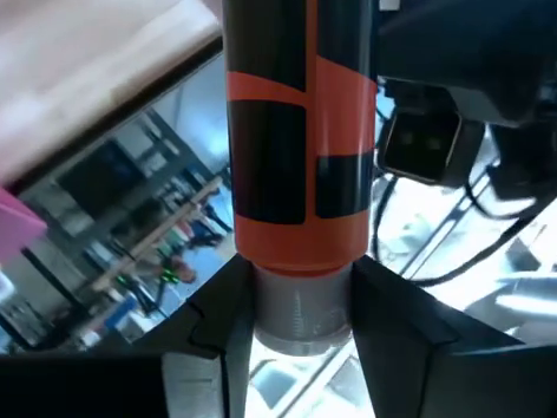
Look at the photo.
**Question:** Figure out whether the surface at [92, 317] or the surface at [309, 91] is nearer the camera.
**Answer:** Looks like the surface at [309, 91].

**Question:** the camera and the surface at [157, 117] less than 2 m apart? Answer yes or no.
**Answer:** no

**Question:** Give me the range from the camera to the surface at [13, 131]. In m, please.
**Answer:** Roughly 0.35 m.

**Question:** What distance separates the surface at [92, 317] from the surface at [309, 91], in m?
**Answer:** Just about 3.31 m.

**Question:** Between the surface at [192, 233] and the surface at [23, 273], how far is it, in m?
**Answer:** Straight line: 1.41 m.

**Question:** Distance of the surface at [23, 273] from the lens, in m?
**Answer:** Close to 3.04 m.

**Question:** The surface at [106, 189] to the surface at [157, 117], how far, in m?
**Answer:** It comes to 0.77 m.

